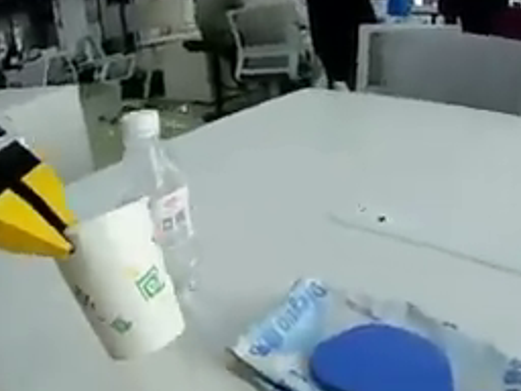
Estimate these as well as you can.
With the paper cup located at column 117, row 275 as the reference, the blue disc located at column 387, row 371 lies to the right in the picture.
The plastic bottle located at column 157, row 178, when compared with the blue disc located at column 387, row 371 in the photo, sits on the left.
the depth move for the plastic bottle located at column 157, row 178 to reach the paper cup located at column 117, row 275, relative to the camera, is closer
